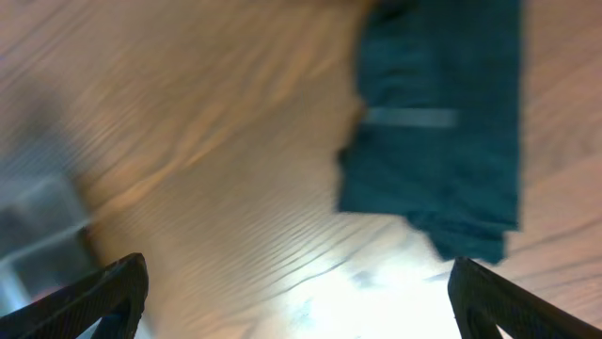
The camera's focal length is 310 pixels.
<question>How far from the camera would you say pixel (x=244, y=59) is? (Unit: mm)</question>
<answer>292 mm</answer>
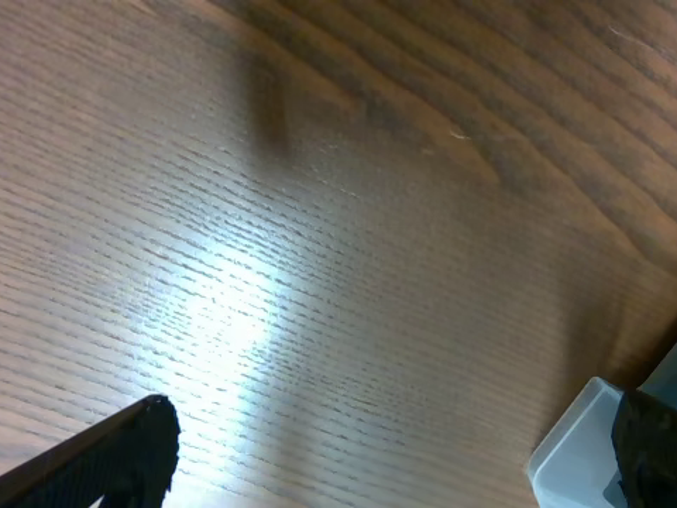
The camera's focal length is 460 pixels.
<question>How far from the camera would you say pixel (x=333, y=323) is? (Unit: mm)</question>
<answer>193 mm</answer>
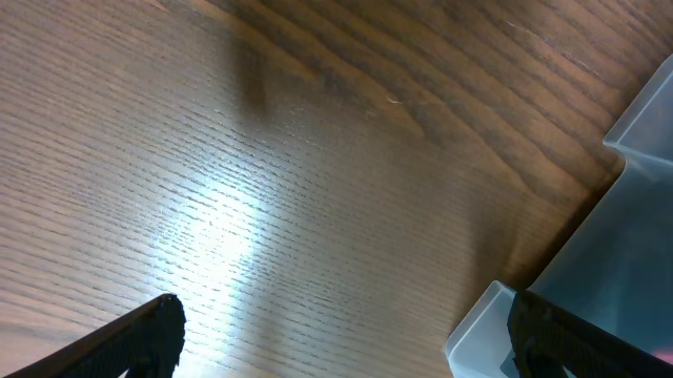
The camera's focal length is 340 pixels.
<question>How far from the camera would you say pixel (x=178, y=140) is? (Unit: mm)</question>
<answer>166 mm</answer>
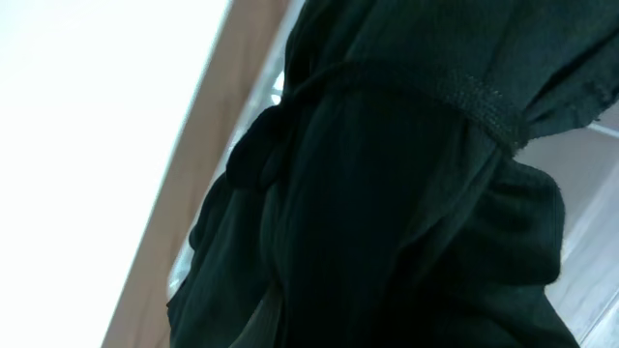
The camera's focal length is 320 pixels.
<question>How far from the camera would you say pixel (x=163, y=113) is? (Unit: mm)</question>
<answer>456 mm</answer>
